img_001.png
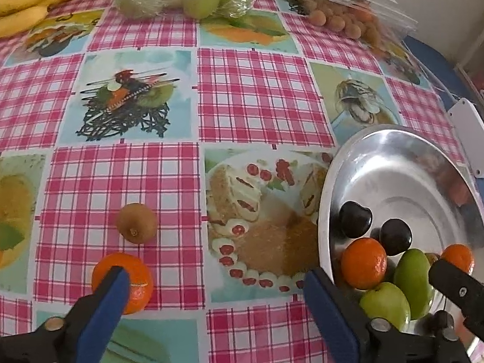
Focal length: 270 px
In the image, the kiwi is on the left.
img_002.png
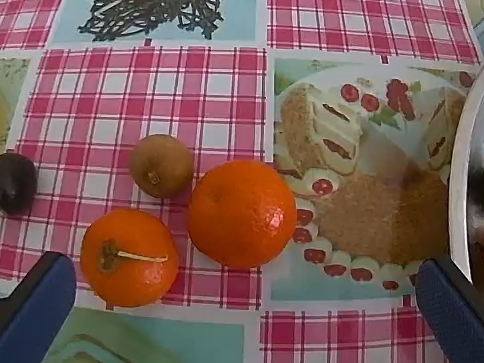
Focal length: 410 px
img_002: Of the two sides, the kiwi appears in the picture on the left.
